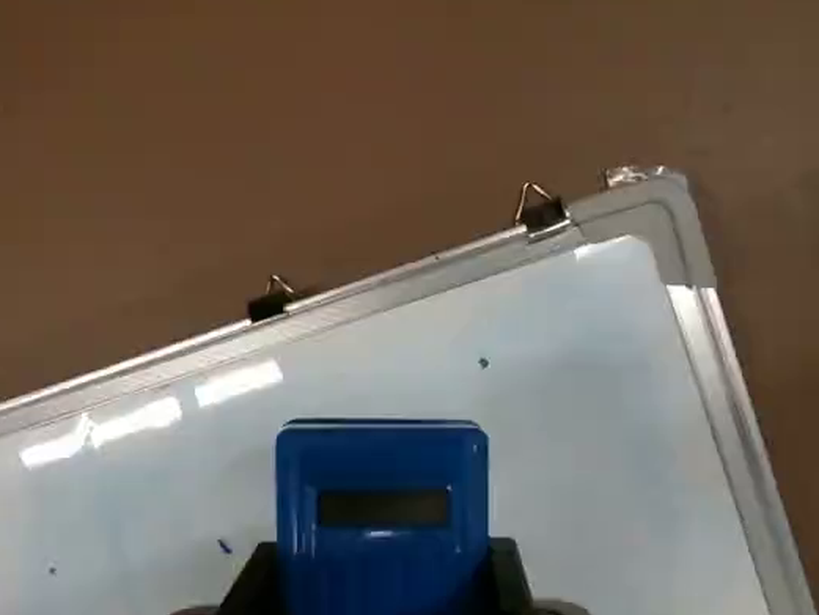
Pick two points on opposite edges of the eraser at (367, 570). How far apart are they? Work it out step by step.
Real span ~ 4.4 cm
Endpoints: (282, 570), (478, 570)
Span in pixels = 478 - 282 = 196 px
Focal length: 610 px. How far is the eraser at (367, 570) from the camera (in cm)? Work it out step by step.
Depth = focal length * real span / span in pixels = 610 * 4.4 / 196 = 13.7 cm
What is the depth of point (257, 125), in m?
0.270
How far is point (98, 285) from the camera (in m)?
0.284
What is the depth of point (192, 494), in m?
0.272
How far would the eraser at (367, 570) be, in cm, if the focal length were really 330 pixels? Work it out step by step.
Depth = focal length * real span / span in pixels = 330 * 4.4 / 196 = 7.4 cm
